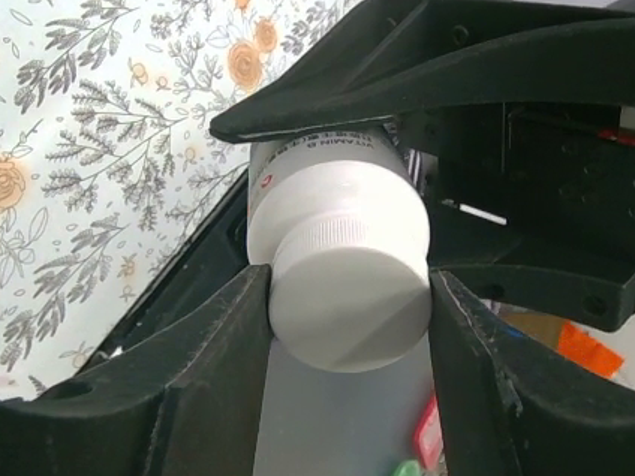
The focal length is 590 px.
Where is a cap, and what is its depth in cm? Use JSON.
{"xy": [348, 310], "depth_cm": 13.6}
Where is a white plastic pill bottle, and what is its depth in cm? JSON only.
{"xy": [339, 223], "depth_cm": 13.5}
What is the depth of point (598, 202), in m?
0.183
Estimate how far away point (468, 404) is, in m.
0.096
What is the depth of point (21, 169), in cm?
32.5
